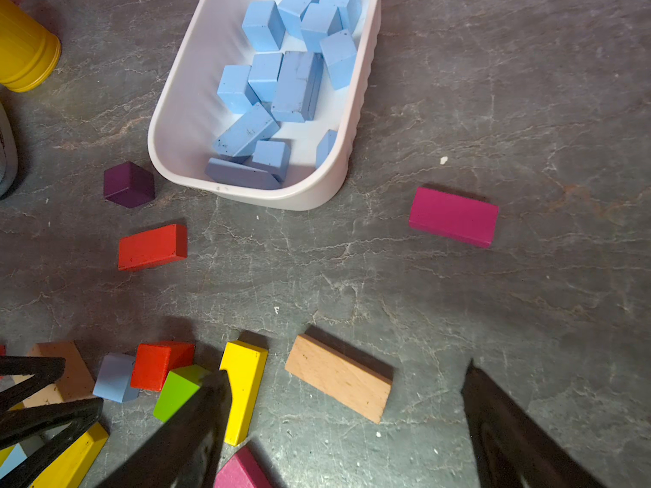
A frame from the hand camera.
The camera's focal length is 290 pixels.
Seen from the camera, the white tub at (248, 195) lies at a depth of 20 cm.
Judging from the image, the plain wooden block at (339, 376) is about 7 cm long.
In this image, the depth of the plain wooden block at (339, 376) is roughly 20 cm.
